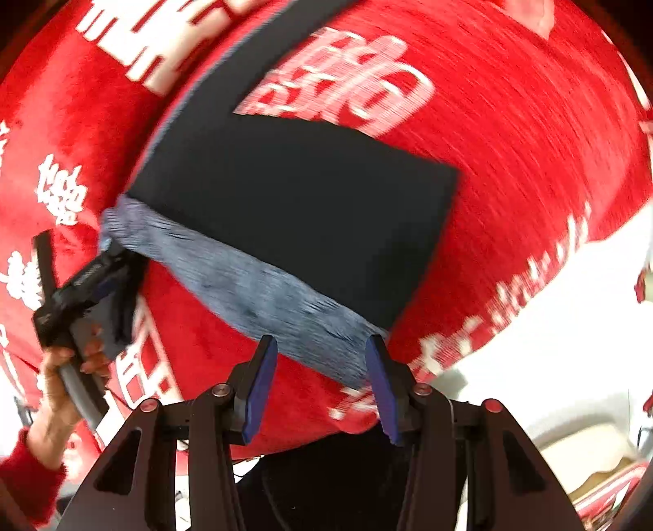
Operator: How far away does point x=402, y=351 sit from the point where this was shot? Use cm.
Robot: Around 13.2 centimetres.
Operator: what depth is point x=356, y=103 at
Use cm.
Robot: The camera is 13.6 centimetres from point x=356, y=103.
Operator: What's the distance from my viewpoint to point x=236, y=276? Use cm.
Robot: It's 17.3 centimetres away.
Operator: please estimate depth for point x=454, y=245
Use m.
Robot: It's 0.118 metres away.
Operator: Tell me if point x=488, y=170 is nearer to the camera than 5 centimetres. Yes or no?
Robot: No.
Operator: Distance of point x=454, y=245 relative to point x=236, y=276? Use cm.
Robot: 14.3 centimetres
